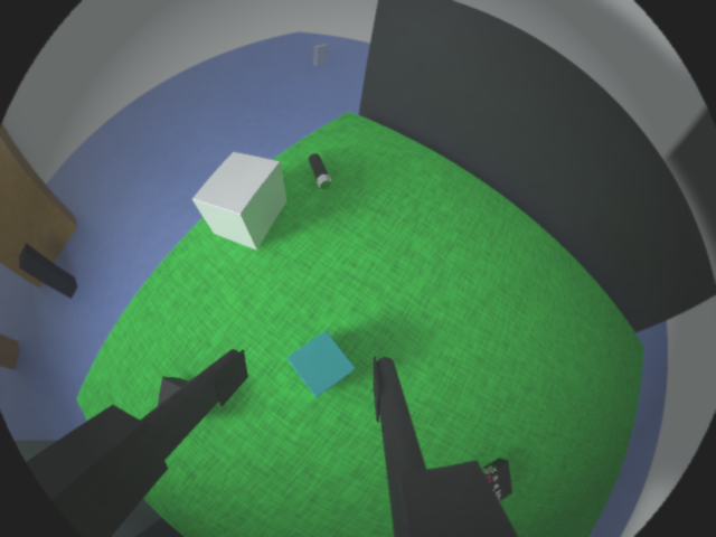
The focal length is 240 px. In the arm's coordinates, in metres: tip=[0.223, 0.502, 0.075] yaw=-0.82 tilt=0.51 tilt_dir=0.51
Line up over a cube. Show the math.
Cube: pixel (321, 364)
Spot straight below the gripper: (315, 370)
Gap right in the image ≈ 0.005 m
Gap up in the image ≈ 0.006 m
Image right, in the arm's axes = (cos(yaw), sin(yaw)) = (cos(-0.82), sin(-0.82)) = (0.682, -0.731)
Image up, in the arm's axes = (-sin(yaw), cos(yaw)) = (0.731, 0.682)
Move = gap right · image right + gap up · image up = 0.005 · (0.682, -0.731) + 0.006 · (0.731, 0.682) = (0.008, 0.000) m
New position = tip + move = (0.223, 0.502) + (0.008, 0.000) = (0.231, 0.502) m
Length of the move = √(0.008² + 0.000²) = 0.008 m
Lined up before moving (within 0.02 m)? 0.008 < 0.02, so yes
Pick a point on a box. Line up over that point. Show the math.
Box: pixel (243, 198)
Spot straight below the gripper: (315, 370)
Gap right in the image ≈ -0.094 m
Gap up in the image ≈ 0.169 m
Image right, in the arm's axes = (cos(yaw), sin(yaw)) = (cos(-0.82), sin(-0.82)) = (0.682, -0.731)
Image up, in the arm's axes = (-sin(yaw), cos(yaw)) = (0.731, 0.682)
Move = gap right · image right + gap up · image up = -0.094 · (0.682, -0.731) + 0.169 · (0.731, 0.682) = (0.059, 0.184) m
New position = tip + move = (0.223, 0.502) + (0.059, 0.184) = (0.282, 0.686) m
Length of the move = √(0.059² + 0.184²) = 0.193 m
Lined up before moving (within 0.02 m)? 0.193 ≥ 0.02, so no
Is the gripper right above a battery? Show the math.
Battery: pixel (320, 171)
Spot straight below the gripper: (315, 370)
Gap right in the image ≈ -0.016 m (measured in the arm's xy plane; from this camera angle, the point appears right of the landing spot)
Gap up in the image ≈ 0.279 m
Image right, in the arm's axes = (cos(yaw), sin(yaw)) = (cos(-0.82), sin(-0.82)) = (0.682, -0.731)
Image up, in the arm's axes = (-sin(yaw), cos(yaw)) = (0.731, 0.682)
Move = gap right · image right + gap up · image up = -0.016 · (0.682, -0.731) + 0.279 · (0.731, 0.682) = (0.193, 0.202) m
New position = tip + move = (0.223, 0.502) + (0.193, 0.202) = (0.416, 0.704) m
Length of the move = √(0.193² + 0.202²) = 0.279 m
Lined up (within 0.02 m)? 0.279 ≥ 0.02, so no
